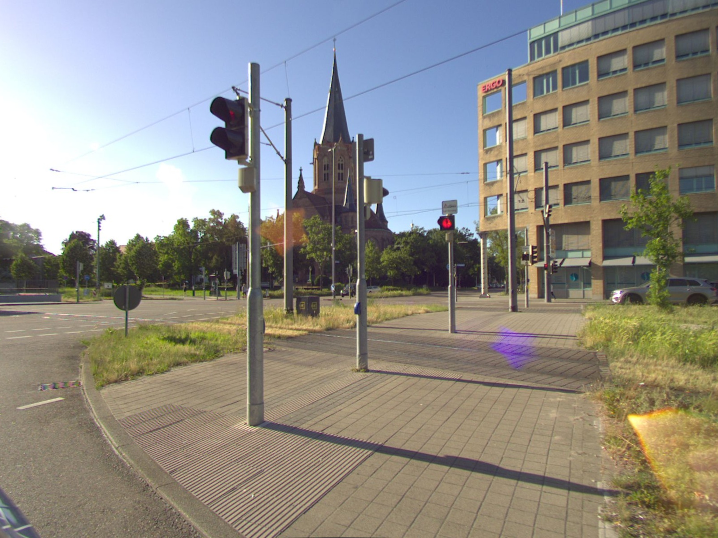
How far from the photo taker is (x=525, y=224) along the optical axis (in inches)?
1732

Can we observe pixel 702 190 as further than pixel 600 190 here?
No

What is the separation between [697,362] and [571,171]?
37744mm

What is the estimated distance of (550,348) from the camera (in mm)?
8918

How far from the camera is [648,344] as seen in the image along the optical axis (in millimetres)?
8769

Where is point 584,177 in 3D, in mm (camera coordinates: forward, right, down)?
(40411, 19971, -7843)

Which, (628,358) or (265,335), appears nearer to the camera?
(628,358)

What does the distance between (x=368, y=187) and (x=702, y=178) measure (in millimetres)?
39641

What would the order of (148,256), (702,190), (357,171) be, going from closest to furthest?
1. (357,171)
2. (702,190)
3. (148,256)

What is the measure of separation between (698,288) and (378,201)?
24.5 meters

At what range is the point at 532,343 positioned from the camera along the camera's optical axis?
31.4 feet

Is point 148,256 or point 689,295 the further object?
point 148,256

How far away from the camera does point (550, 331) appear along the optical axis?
11.8 meters

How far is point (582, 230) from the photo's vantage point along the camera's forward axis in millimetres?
41064

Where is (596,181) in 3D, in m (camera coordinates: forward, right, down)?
(39.81, 20.66, -7.39)

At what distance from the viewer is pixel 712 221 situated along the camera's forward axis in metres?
35.9

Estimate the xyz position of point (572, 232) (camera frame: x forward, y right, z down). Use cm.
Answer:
(4163, 1942, -325)

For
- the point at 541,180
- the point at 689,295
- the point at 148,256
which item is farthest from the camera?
the point at 148,256

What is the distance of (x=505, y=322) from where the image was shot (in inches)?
561

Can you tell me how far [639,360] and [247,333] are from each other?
873cm

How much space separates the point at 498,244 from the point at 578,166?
1852cm

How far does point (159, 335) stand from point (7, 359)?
2.95m

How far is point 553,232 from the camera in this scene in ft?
126
